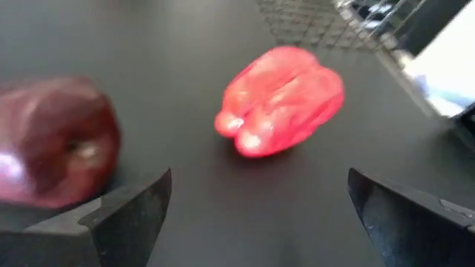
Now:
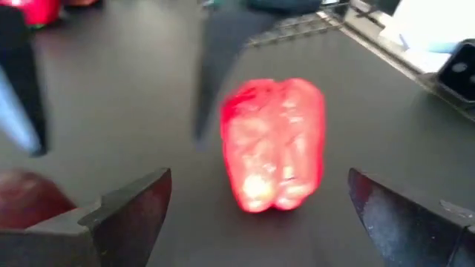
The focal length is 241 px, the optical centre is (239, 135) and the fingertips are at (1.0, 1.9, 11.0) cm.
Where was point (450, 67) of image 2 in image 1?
[469, 116]
